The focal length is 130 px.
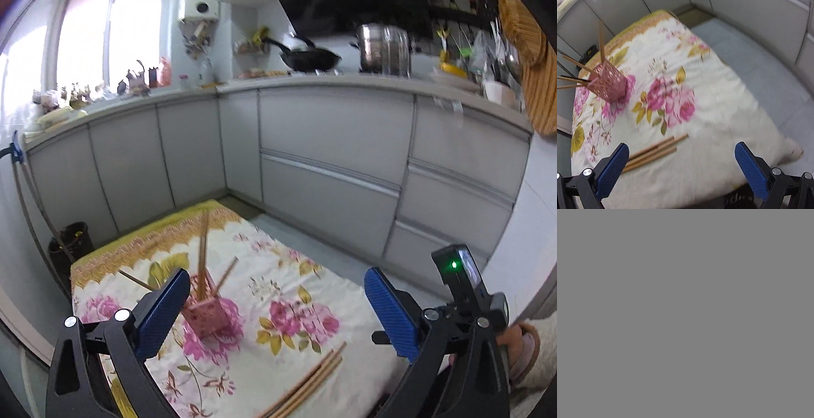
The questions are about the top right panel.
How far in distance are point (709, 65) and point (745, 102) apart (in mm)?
118

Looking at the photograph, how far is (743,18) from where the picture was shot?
587 millimetres

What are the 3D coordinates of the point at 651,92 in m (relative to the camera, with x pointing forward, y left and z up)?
(0.307, 0.081, 0.028)

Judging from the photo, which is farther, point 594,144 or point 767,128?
point 594,144

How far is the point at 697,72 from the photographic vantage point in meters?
0.285

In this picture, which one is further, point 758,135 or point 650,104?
point 650,104

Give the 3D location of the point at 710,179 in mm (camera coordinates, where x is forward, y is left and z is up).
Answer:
(180, -41, -118)

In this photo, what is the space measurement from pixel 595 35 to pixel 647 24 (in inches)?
31.29

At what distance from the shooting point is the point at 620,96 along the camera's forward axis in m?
0.336

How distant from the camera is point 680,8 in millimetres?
1059

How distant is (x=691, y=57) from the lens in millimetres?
313

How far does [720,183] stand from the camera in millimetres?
173

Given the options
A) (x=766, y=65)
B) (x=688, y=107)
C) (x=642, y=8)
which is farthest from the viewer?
(x=642, y=8)

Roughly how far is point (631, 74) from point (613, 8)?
0.951 meters

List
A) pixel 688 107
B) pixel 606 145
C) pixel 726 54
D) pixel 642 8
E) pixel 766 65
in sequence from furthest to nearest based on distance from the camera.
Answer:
pixel 642 8
pixel 726 54
pixel 766 65
pixel 606 145
pixel 688 107

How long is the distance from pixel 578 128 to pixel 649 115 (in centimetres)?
33.0

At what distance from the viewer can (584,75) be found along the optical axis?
0.532 m

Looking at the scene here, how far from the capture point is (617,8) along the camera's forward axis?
2.610ft

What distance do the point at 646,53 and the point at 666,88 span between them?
191mm

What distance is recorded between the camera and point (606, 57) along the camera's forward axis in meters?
0.506

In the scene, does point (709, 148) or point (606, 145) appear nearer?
point (709, 148)

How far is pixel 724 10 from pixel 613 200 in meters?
1.071

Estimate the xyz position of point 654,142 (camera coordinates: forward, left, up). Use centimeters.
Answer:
(24.5, 6.0, -7.4)
